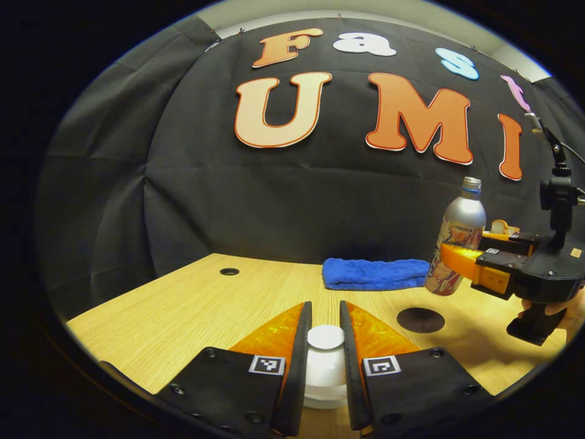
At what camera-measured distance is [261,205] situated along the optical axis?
0.603 m

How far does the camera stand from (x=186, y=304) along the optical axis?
12.52 inches

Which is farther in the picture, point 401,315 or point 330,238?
point 330,238

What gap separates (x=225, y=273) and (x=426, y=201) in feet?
2.103

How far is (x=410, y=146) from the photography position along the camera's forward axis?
1.510 feet

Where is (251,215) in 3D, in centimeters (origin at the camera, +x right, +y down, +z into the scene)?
(-13.1, -1.5, 61.7)

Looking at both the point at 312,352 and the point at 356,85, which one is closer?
the point at 312,352

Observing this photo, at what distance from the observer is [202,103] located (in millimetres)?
543

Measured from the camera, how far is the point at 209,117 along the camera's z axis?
0.555 m

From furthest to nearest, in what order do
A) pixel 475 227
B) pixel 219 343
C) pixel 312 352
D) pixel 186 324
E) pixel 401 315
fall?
pixel 401 315 > pixel 186 324 > pixel 219 343 > pixel 475 227 > pixel 312 352

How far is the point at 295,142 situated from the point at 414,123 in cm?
36.8

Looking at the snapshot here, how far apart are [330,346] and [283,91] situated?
690 millimetres

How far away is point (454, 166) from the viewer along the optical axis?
0.416 m

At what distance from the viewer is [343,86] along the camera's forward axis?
45.7cm

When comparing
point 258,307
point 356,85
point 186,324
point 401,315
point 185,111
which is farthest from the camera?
point 185,111

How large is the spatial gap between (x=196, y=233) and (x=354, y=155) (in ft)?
2.007

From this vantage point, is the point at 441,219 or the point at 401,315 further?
the point at 441,219

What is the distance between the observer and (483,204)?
378 millimetres

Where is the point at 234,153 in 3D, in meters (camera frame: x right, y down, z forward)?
(-0.191, -0.234, 0.571)

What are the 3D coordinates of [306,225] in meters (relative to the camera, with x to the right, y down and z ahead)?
(0.043, 0.022, 0.597)

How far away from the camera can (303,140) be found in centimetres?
52.6

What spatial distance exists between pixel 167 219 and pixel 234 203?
28.7 cm

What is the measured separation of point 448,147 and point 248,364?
0.674m
